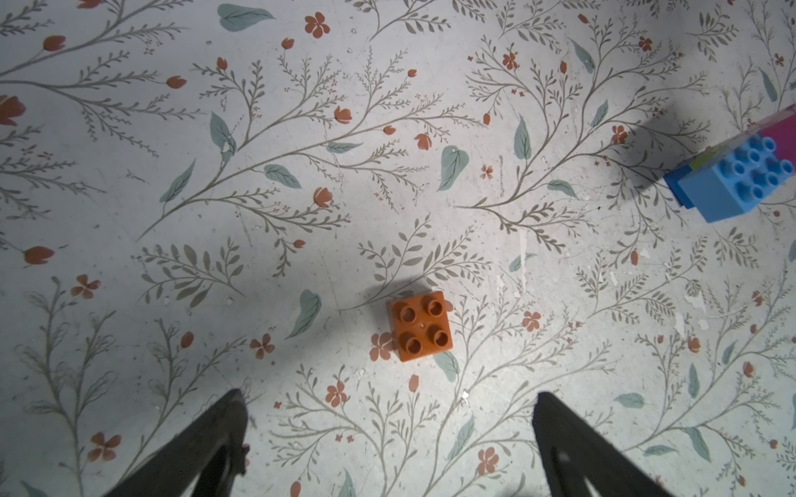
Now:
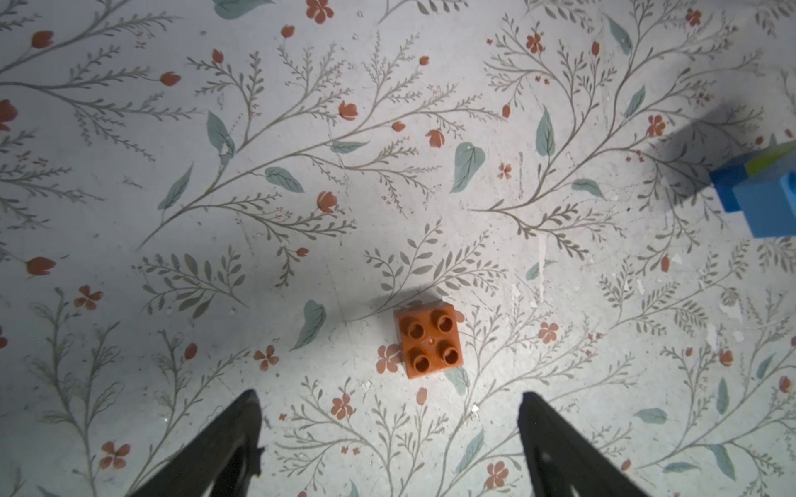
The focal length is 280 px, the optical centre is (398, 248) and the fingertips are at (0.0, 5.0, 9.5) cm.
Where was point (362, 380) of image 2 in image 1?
[356, 368]
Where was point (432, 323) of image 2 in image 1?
[423, 307]
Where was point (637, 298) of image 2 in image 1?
[611, 289]
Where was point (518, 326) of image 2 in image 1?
[503, 315]
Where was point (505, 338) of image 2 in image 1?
[492, 326]
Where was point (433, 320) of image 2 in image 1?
[424, 305]
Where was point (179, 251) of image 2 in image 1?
[179, 242]
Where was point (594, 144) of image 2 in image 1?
[566, 149]
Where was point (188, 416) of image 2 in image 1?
[181, 405]
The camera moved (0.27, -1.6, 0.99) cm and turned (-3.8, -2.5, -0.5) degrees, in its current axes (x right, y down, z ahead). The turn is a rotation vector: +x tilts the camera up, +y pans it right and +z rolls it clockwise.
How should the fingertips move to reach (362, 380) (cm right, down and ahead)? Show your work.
Match in image 1: (356, 368)
Lens distortion: small
With the camera's turn undone = (356, 368) rotated by (3.8, 2.5, 0.5) degrees = (368, 346)
Shift in y = 346 - 380 = -34 px
Pixels from centre = 346 - 248 = 98 px
Depth = (focal length × move down - pixels from centre × move ahead) / shift = (280 × (-1.6) - 98 × 0.99) / (-34) = (-448 - 97.02) / (-34) = -545.02 / (-34) = 16.0 cm
Right of the camera ≈ -2.0 cm
Down from the camera ≈ 7.1 cm
Offset = (right, down, depth) - fingertips = (-2.0, 7.1, 16.0) - (0.0, 5.0, 9.5) = (-2.0, 2.1, 6.5) cm
Would closing now pinch that exact spot? no
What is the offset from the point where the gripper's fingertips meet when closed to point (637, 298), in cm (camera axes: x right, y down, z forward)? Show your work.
Match in image 1: (611, 289)
Lens distortion: small
With the camera's turn undone = (611, 289) rotated by (3.8, 2.5, 0.5) degrees = (629, 273)
Shift in y = 273 - 298 = -25 px
Pixels from centre = 273 - 248 = 25 px
Depth = (focal length × move down - pixels from centre × move ahead) / shift = (280 × (-1.6) - 25 × 0.99) / (-25) = (-448 - 24.75) / (-25) = -472.75 / (-25) = 18.9 cm
Right of the camera ≈ 16.2 cm
Down from the camera ≈ 3.1 cm
Offset = (right, down, depth) - fingertips = (16.2, 3.1, 18.9) - (0.0, 5.0, 9.5) = (16.2, -1.9, 9.4) cm
Would closing now pinch that exact spot? no
